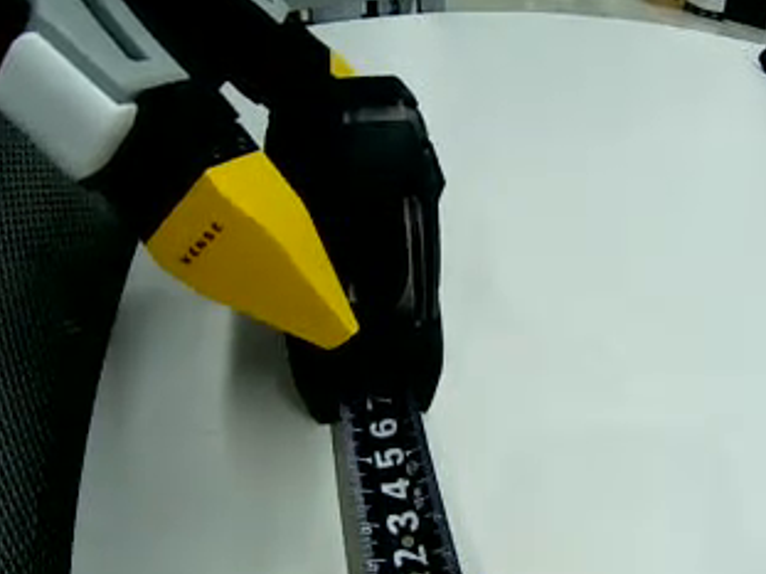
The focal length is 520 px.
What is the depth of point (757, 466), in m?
0.144
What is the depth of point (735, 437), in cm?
15.2
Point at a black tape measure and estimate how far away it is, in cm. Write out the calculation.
Position in the image: (392, 506)
Endpoints: (347, 536), (445, 510)
Span in pixels = √((445 - 347)² + (536 - 510)²) = 101 px
Real span ≈ 2.6 cm
Depth = focal length × real span / span in pixels = 520 × 2.6 / 101 = 13.4 cm
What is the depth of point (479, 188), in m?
0.241
